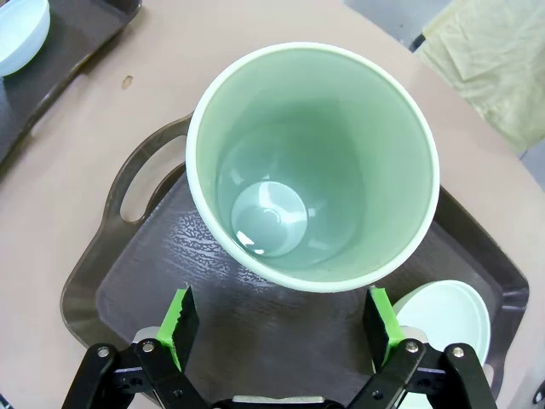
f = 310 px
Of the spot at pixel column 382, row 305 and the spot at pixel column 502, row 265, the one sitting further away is the spot at pixel column 502, row 265.
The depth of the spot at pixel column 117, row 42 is 26.8 centimetres.
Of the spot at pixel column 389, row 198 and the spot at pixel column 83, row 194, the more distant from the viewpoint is the spot at pixel column 83, row 194.
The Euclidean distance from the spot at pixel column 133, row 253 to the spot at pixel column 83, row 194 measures 7.4 centimetres.
